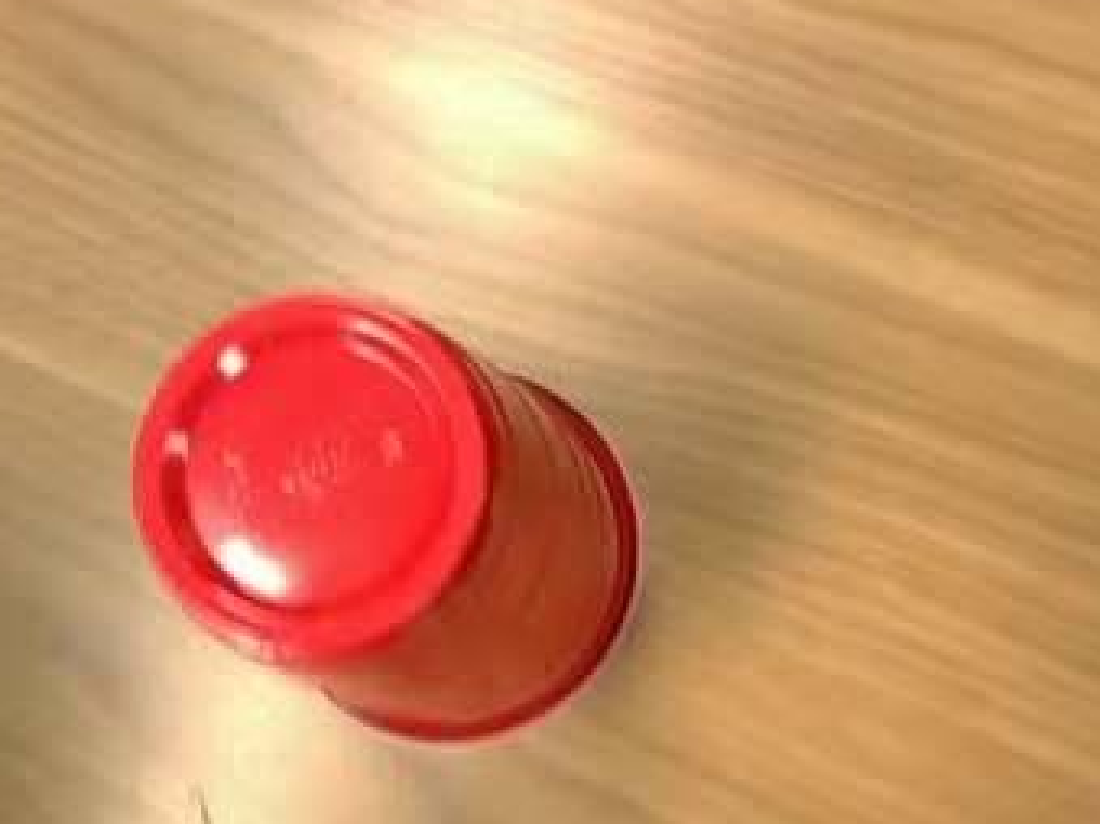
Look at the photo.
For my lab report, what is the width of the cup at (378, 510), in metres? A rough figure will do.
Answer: 0.06 metres
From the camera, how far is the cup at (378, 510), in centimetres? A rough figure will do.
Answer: 21 centimetres
